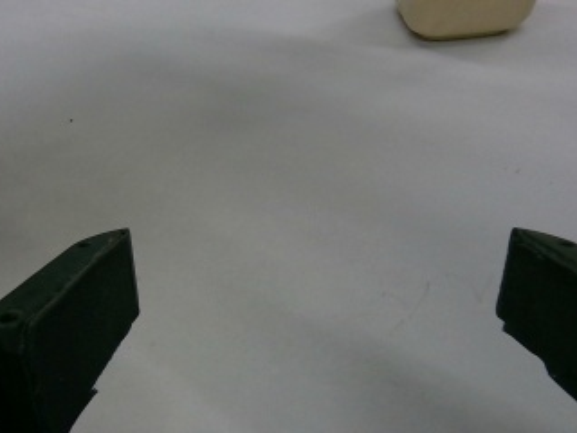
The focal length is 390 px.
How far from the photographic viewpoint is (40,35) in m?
0.348

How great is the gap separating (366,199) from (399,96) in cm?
8.5

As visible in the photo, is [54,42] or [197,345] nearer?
[197,345]

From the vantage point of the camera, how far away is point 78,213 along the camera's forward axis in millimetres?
194

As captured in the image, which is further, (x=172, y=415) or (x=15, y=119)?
(x=15, y=119)

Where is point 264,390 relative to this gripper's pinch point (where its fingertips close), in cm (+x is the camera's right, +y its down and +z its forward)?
(-1.5, 5.2, 1.8)

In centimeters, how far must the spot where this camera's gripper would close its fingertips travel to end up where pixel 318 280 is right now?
4.8

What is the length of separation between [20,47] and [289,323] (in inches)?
13.96

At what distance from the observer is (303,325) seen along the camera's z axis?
5.70 inches

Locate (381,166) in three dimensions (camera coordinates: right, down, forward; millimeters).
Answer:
(46, -25, 195)

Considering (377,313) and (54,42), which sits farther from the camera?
(54,42)

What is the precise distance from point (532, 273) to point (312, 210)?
108 mm

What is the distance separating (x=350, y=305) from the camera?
0.148 metres

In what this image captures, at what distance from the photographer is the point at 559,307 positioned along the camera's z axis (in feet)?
0.248

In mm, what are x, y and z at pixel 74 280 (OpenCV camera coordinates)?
(-38, 11, 69)

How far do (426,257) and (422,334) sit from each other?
3.4 centimetres

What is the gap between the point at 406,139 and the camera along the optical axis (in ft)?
0.677

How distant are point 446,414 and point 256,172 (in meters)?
0.133

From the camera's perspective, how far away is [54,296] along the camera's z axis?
64mm

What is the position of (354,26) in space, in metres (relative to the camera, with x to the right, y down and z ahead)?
(0.050, -0.144, 0.296)

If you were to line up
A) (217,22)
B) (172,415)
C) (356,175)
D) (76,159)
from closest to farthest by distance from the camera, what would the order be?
(172,415) → (356,175) → (76,159) → (217,22)

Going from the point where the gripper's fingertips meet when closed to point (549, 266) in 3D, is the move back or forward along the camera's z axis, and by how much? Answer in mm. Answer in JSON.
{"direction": "back", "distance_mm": 35}

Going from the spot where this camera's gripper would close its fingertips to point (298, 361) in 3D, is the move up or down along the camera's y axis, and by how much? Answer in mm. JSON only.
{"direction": "down", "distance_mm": 44}

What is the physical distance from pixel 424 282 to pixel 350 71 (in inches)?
6.26

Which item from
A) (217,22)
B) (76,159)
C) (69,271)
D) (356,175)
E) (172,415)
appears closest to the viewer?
(69,271)

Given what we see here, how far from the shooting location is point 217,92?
25.4 cm

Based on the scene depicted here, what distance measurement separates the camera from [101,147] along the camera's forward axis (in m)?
0.229
